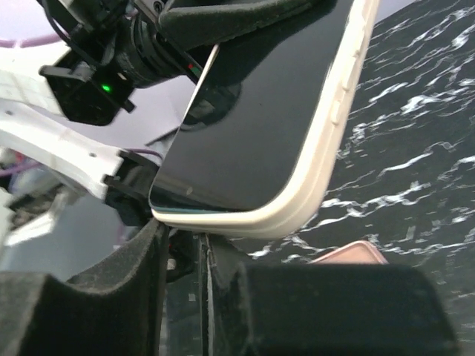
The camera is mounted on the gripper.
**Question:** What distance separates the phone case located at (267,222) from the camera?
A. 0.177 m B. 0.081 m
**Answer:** B

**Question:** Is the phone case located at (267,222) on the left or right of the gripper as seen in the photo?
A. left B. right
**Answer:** B

